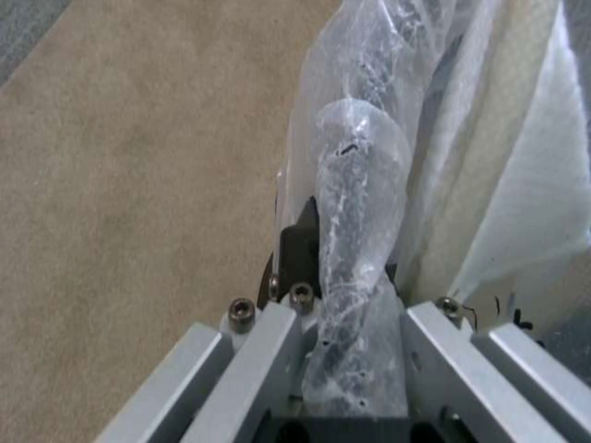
Please tell me the depth of the spot at pixel (x=265, y=322) as seen from the camera. Report lengths in centimetres.

Roughly 8.5 cm.

What's the distance from my viewpoint to the spot at pixel (x=45, y=191) in centimetres?

Roughly 47.9 cm.

the depth at the spot at pixel (x=15, y=312) in centimetres?

Roughly 39.9 cm.

